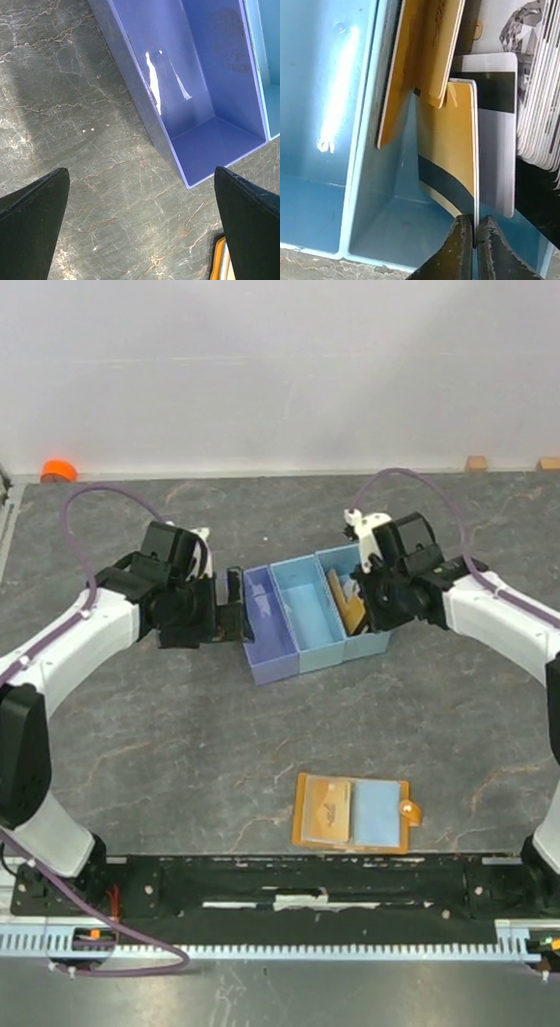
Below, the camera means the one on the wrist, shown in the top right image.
Operator: What's the distance from my viewpoint to the credit cards at (557, 88) in cm? Round it.
Robot: It's roughly 12 centimetres from the lens.
Operator: Give the depth of the spot at pixel (324, 16) relative to the camera. [cm] Round it.
Robot: The depth is 21 centimetres.
Operator: What distance separates the spot at pixel (351, 276) from the spot at pixel (536, 98) in cm? Round it.
Robot: Roughly 16 centimetres.
Operator: Can you see whether the spot at pixel (351, 276) or the larger gold card at (426, 30) is farther from the camera?
Robot: The spot at pixel (351, 276) is deeper.
Operator: Estimate the real-world distance between the spot at pixel (389, 204) and the larger gold card at (426, 30). [cm] Round it.
Robot: About 8 centimetres.
Operator: Roughly how far is the credit cards at (557, 88) from the spot at pixel (299, 149) in the actual scene in cm? Round it.
Robot: ~15 centimetres
